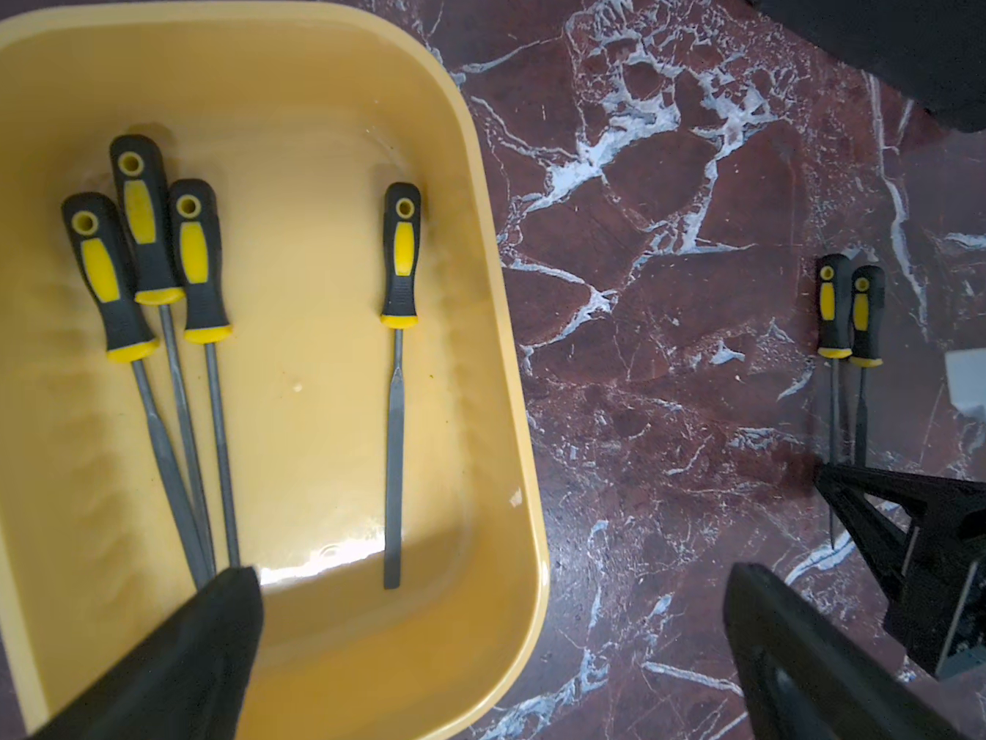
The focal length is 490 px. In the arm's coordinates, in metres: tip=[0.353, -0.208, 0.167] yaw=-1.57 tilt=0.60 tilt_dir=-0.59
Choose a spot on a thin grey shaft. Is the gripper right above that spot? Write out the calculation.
Thin grey shaft: at (163, 448)
Spot straight below the gripper: (382, 428)
Offset right in the image: about -0.088 m
Offset up in the image: about -0.001 m
Image right, in the arm's axes = (cos(yaw), sin(yaw)) = (cos(-1.57), sin(-1.57)) = (0.001, -1.000)
Image up, in the arm's axes = (-sin(yaw), cos(yaw)) = (1.000, 0.001)
Move = offset right * image right + offset up * image up = -0.088 * (0.001, -1.000) + (-0.001) * (1.000, 0.001) = (-0.001, 0.088) m
New position = tip + move = (0.353, -0.208) + (-0.001, 0.088) = (0.352, -0.120) m
Distance to move = sqrt((-0.001)^2 + 0.088^2) = 0.088 m
Lined up (within 0.02 m)? 0.088 >= 0.02, so no
